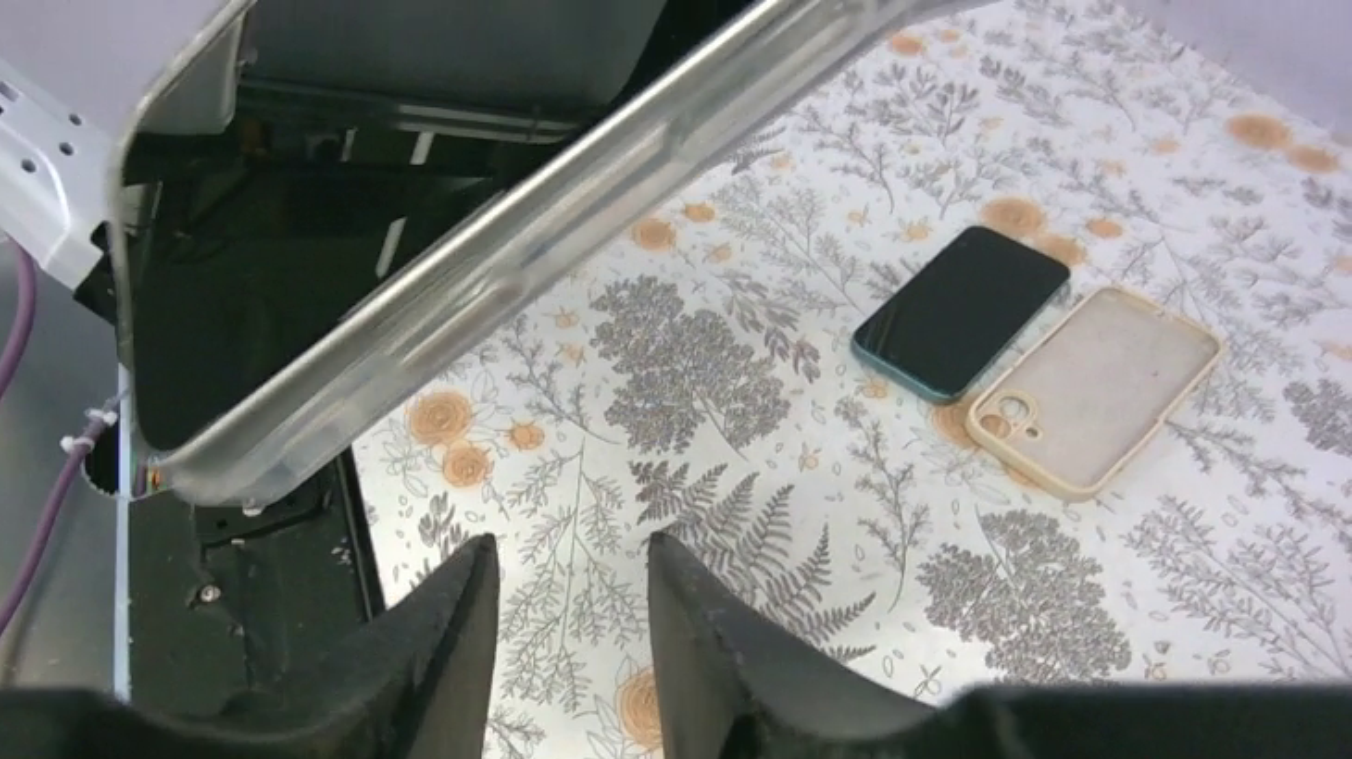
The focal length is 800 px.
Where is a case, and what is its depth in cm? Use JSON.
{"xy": [1093, 389], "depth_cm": 44.6}
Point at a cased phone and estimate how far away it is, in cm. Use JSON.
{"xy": [962, 315], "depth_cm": 47.9}
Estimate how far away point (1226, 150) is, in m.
0.555
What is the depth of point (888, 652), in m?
0.377
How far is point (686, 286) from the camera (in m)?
0.527
